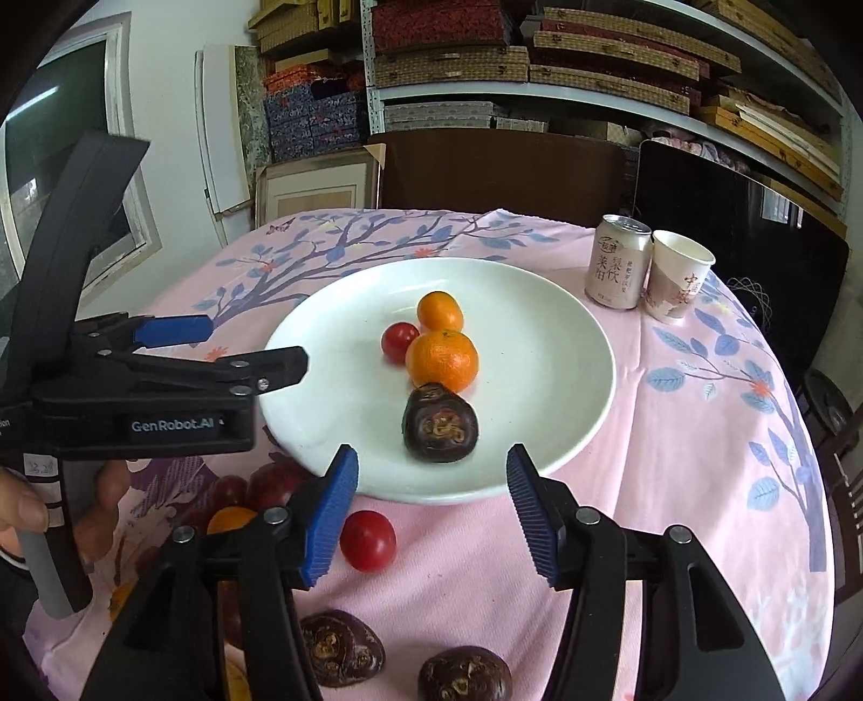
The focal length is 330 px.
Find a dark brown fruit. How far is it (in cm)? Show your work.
Pixel: (438, 424)
Edges: (402, 422), (477, 422)
Size in the image = 477 − 402 = 75 px
Actual size ≈ 4.2 cm
Distance from the camera = focal length × actual size ÷ size in the image = 330 × 4.2 ÷ 75 = 18.5 cm
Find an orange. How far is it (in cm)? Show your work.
Pixel: (445, 356)
Edges: (406, 353), (478, 365)
Size in the image = √((478 − 406)² + (365 − 353)²) = 73 px
Actual size ≈ 4.6 cm
Distance from the camera = focal length × actual size ÷ size in the image = 330 × 4.6 ÷ 73 = 20.8 cm
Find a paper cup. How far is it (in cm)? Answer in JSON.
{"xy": [681, 261], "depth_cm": 23.5}
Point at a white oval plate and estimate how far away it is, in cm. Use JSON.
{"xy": [540, 390], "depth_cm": 22.7}
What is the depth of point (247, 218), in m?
1.266
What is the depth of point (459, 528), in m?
0.163
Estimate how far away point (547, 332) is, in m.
0.265
